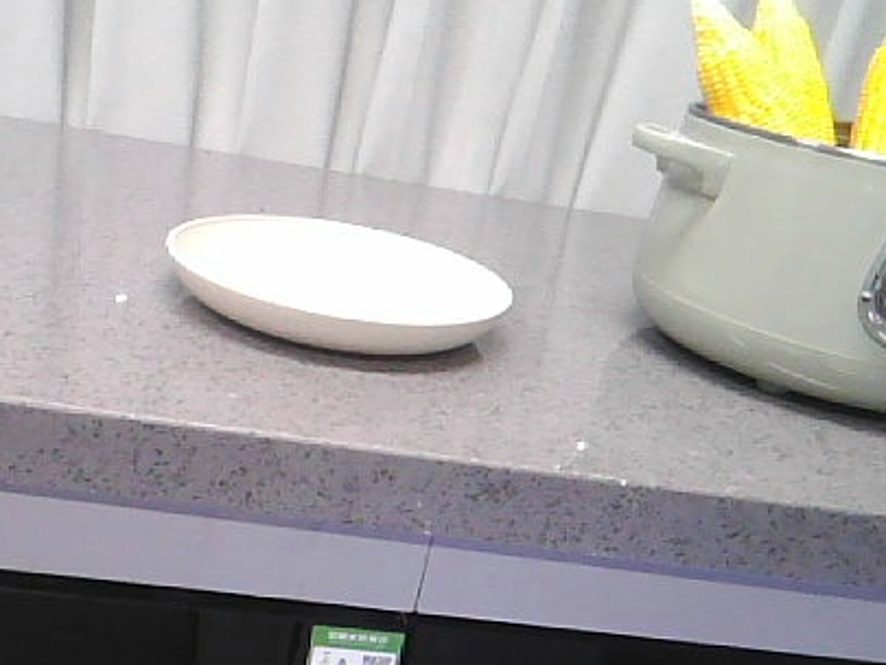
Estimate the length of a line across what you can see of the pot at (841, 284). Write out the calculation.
True span ≈ 12.4 cm
Edges: (816, 396), (871, 155)
Span in pixels = sqrt((871 - 816)^2 + (396 - 155)^2) = 247 px
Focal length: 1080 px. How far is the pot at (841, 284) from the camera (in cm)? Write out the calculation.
Distance = focal length * true span / span in pixels = 1080 * 12.4 / 247 = 54.2 cm
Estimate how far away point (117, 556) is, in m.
0.488
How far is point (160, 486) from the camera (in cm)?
46.4
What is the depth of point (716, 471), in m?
0.499
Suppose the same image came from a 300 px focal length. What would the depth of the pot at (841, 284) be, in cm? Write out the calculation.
Distance = focal length * true span / span in pixels = 300 * 12.4 / 247 = 15.1 cm
